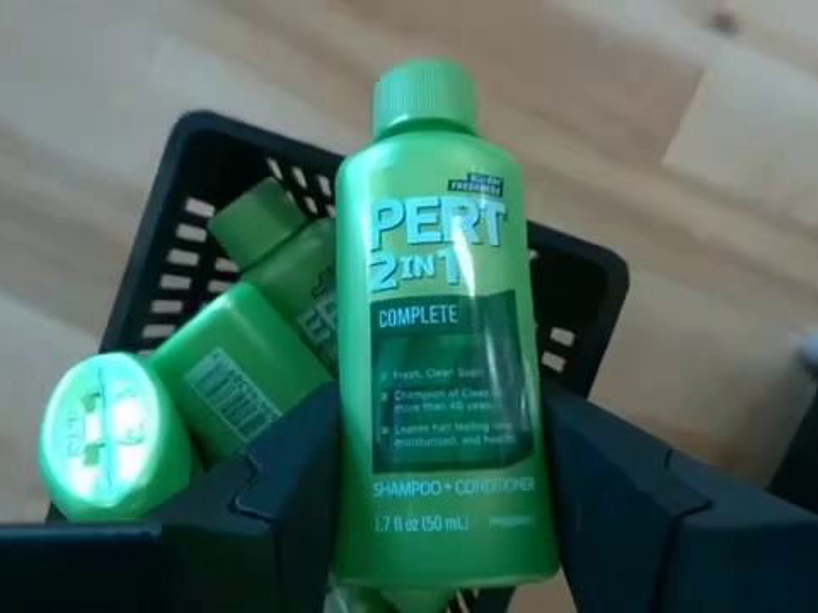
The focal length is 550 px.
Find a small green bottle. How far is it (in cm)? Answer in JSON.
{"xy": [116, 458], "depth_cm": 10.3}
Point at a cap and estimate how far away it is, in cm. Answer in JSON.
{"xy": [423, 91], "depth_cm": 10.4}
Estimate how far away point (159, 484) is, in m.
0.103
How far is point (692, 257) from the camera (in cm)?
17.1
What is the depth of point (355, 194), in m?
0.098
